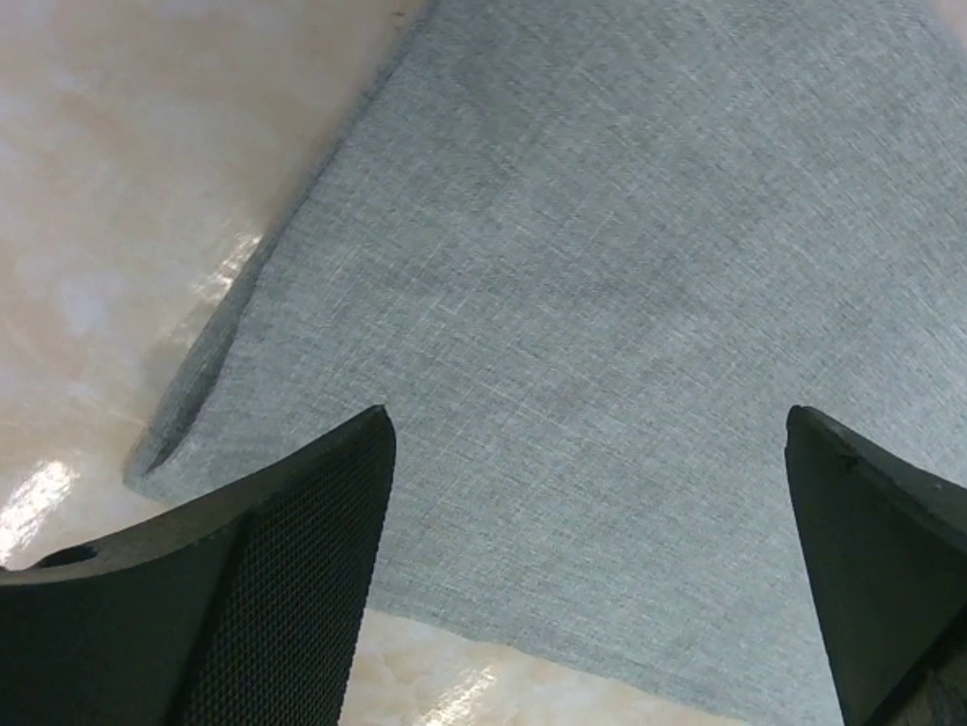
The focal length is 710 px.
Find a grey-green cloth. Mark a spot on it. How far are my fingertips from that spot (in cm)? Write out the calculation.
Where the fingertips would meet: pixel (590, 426), depth ≈ 14.9 cm
Grey-green cloth: pixel (682, 211), depth ≈ 20.8 cm
Ahead = object depth - fingertip depth = 20.8 - 14.9 = 5.9 cm
Right of the fingertips ≈ 2.7 cm
Down from the fingertips ≈ -5.6 cm
Distance = √(ahead² + right² + down²) = √(5.9² + 2.7² + (-5.6)²) = 8.6 cm
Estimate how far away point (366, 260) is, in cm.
18.7
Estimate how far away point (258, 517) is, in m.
0.088
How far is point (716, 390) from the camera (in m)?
0.241
